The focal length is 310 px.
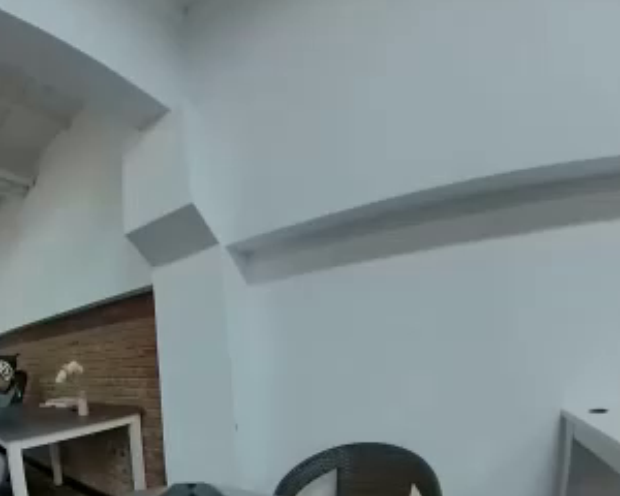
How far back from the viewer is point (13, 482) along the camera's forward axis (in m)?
0.61

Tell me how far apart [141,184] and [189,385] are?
35.94 inches

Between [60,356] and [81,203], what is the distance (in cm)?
119.8

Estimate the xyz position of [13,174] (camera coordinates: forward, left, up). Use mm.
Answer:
(2123, 2634, 904)

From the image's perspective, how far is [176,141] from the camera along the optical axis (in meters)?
1.25

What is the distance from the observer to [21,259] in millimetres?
2018

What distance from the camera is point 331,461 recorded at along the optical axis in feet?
3.25

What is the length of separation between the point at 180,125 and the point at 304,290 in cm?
86.6

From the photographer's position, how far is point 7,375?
3.096ft

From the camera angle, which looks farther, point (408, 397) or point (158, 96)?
point (158, 96)

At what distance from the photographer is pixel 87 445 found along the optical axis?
4.712ft

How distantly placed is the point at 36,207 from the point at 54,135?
0.70 meters

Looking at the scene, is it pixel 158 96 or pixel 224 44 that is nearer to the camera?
pixel 158 96

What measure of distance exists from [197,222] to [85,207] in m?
1.19

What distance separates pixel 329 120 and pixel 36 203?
8.381ft

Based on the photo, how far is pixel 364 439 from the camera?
1041mm

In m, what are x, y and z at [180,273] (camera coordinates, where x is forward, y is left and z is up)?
(1.269, 0.545, -0.096)

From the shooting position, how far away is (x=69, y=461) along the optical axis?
4.771 ft

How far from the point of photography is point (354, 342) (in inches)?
45.53

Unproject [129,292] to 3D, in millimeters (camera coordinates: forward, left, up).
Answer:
(1466, 948, -205)

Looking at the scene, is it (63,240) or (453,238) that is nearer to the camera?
(453,238)
